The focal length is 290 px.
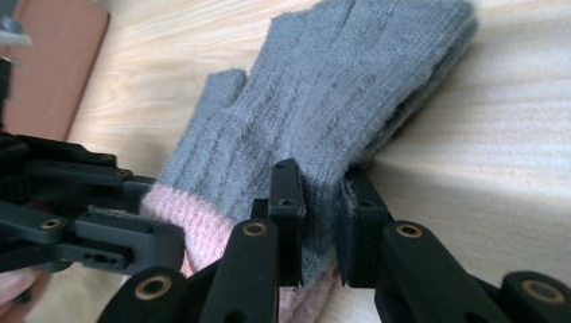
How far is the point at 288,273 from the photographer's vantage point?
73 mm

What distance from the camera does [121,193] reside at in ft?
0.492

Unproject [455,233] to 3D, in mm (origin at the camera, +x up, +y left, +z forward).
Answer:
(-22, -53, 90)

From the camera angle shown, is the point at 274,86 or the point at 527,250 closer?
the point at 527,250

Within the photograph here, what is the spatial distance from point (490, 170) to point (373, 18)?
6.1 centimetres

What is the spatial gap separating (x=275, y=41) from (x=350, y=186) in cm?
8.9

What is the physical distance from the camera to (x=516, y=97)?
0.090 meters

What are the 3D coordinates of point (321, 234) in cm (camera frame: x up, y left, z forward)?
(-2.1, -1.0, 8.4)

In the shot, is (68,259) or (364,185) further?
(68,259)

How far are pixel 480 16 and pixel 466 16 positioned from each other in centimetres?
3.8

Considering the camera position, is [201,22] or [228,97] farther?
[201,22]

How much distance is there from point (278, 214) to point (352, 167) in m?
0.031

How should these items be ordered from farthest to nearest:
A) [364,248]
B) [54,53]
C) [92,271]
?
1. [54,53]
2. [92,271]
3. [364,248]

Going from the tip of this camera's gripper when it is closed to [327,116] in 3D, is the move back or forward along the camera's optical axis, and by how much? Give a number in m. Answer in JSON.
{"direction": "back", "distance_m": 0.023}

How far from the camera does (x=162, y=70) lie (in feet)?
0.777

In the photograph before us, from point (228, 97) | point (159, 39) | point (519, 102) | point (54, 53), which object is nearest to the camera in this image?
point (519, 102)

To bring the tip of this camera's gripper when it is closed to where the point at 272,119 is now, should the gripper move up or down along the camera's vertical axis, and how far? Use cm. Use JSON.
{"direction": "up", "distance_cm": 2.2}

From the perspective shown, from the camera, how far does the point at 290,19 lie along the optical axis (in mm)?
136

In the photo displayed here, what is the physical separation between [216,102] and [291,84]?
0.047 meters

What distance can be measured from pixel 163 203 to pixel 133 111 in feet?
0.568

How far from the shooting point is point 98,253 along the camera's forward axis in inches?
4.38

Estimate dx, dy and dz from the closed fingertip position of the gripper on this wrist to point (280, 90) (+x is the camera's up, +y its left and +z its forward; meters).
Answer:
(0.034, 0.011, 0.003)

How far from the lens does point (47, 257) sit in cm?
10.8

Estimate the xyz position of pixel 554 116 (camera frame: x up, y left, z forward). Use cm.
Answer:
(1.3, -7.7, 8.3)

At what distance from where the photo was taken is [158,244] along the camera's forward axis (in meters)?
0.105

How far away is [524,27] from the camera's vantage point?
0.307 ft

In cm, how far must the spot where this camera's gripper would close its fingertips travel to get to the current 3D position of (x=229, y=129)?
3.7
